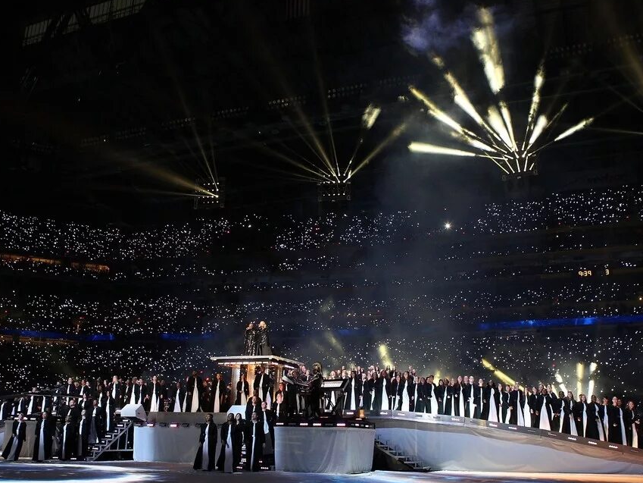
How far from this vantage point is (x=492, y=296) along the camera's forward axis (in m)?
23.4

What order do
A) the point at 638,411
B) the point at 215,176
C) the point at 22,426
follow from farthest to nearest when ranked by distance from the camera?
the point at 215,176
the point at 638,411
the point at 22,426

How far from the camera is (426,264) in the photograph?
24623 mm

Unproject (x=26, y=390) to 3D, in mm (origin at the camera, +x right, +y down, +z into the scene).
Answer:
(-11705, 5886, 24634)

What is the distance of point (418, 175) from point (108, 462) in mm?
16266

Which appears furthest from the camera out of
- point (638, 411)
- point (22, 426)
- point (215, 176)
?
point (215, 176)

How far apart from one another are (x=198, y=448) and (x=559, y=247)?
56.0 ft

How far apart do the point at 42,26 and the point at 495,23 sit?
10.7 meters

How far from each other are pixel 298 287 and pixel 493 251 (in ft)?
27.7

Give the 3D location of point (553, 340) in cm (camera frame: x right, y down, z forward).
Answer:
(825, 351, 2183)

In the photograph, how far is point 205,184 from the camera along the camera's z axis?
21947 mm

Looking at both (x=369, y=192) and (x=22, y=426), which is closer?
(x=22, y=426)

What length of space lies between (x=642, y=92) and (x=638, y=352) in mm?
9415

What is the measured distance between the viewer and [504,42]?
13609 mm

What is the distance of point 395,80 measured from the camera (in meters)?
15.0

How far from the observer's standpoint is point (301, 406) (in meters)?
12.7

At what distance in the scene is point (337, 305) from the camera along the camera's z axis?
84.9ft

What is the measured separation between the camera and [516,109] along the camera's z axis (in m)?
16.9

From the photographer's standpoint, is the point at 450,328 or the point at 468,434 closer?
the point at 468,434

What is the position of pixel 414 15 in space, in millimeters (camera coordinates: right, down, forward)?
(1924, -4658, 12729)

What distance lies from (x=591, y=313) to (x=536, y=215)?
13.5 ft

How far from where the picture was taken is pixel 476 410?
15.6 m

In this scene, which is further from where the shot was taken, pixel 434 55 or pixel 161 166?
pixel 161 166
